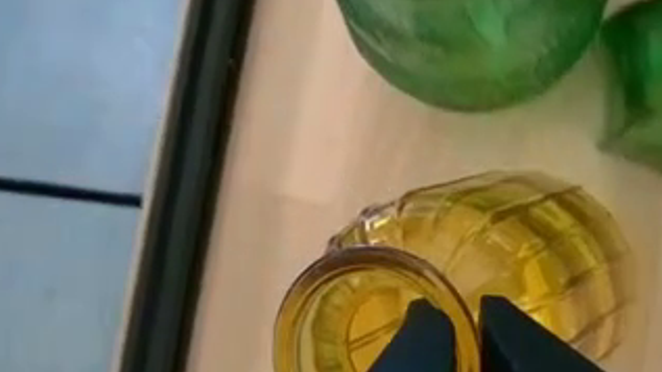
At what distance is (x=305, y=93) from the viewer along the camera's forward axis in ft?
0.921

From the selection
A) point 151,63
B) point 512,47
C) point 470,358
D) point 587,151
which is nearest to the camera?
point 470,358

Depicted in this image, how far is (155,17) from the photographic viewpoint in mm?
1329

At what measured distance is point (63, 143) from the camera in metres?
1.371

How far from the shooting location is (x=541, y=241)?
0.133 meters

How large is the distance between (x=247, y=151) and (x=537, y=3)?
17.0 centimetres

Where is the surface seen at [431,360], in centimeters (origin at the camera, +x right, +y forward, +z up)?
(1.2, 7.9, -2.1)

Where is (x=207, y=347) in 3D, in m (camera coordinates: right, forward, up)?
(-0.050, 0.285, -0.068)

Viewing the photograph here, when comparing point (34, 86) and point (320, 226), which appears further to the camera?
point (34, 86)

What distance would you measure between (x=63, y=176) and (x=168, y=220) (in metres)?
1.164

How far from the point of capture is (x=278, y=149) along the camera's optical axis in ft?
0.935

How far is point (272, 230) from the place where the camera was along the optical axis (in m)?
0.281

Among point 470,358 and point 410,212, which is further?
point 410,212

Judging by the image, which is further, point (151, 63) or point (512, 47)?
point (151, 63)

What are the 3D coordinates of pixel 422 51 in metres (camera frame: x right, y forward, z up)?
(0.022, 0.156, 0.031)

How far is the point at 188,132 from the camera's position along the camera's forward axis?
28.6cm

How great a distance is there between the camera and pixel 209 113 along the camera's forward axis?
0.942ft

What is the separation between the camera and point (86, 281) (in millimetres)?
1343

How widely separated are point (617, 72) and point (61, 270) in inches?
53.14

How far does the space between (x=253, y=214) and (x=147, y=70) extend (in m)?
1.105

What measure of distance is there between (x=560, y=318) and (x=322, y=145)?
0.512 feet

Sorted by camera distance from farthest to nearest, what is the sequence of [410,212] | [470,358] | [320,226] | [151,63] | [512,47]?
[151,63], [320,226], [512,47], [410,212], [470,358]

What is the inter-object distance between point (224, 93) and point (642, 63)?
0.593ft
